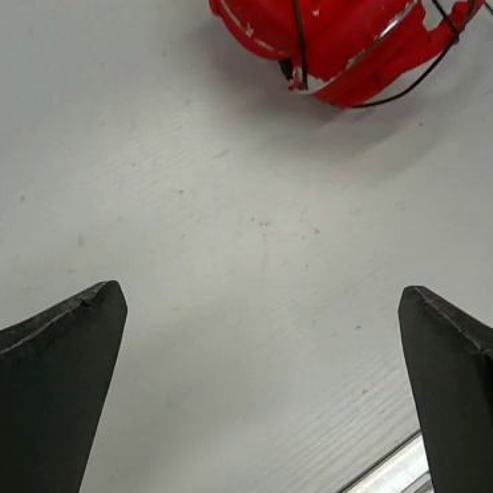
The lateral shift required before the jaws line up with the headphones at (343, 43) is 3.9 centimeters to the right.
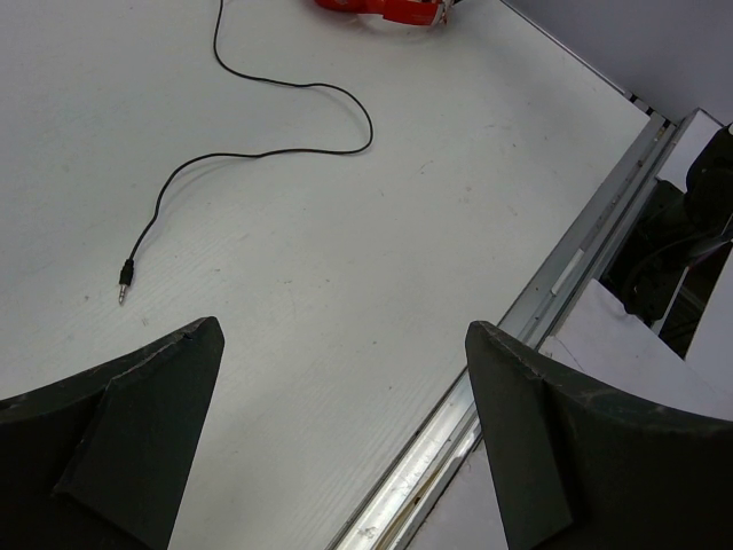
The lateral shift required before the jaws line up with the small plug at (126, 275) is 17.0 centimeters to the left.
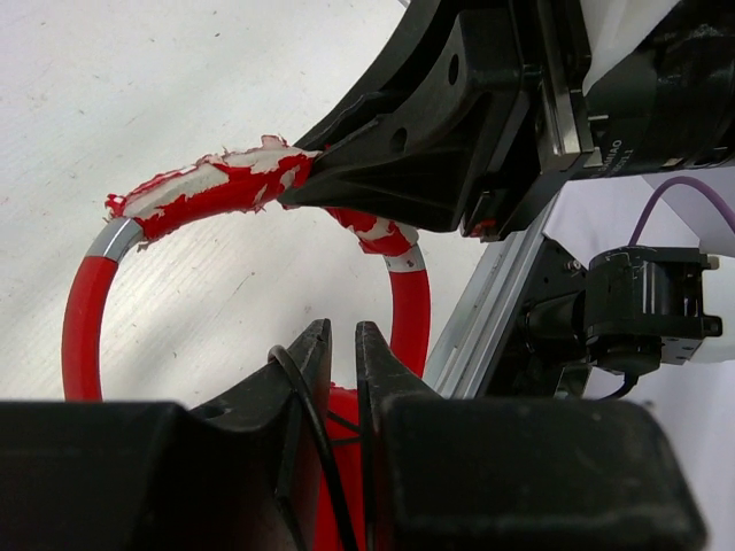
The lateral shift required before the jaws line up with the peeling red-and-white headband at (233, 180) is 3.8 centimeters to the left.
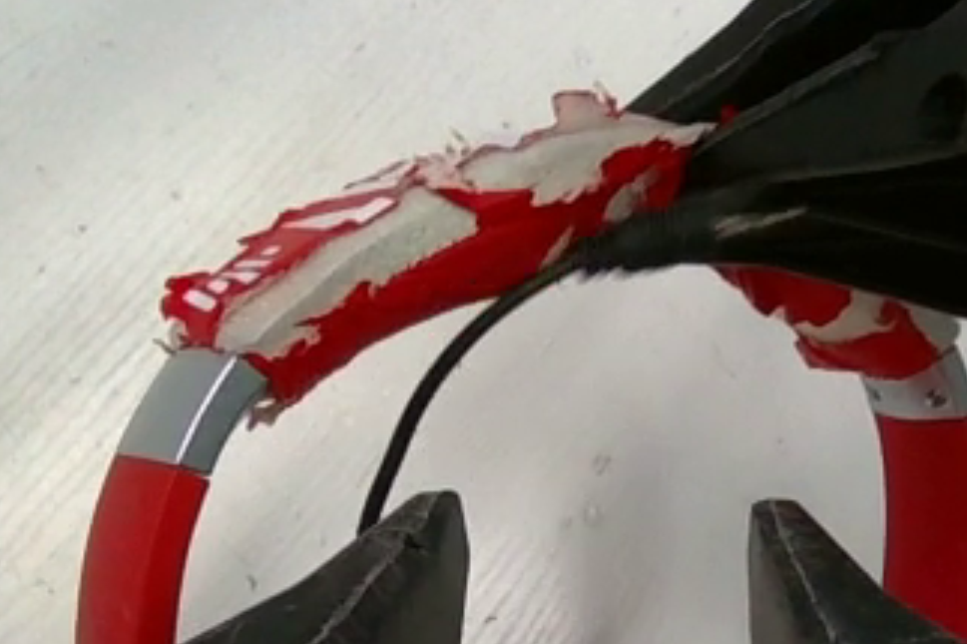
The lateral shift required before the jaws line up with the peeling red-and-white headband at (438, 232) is 2.1 centimeters to the left.
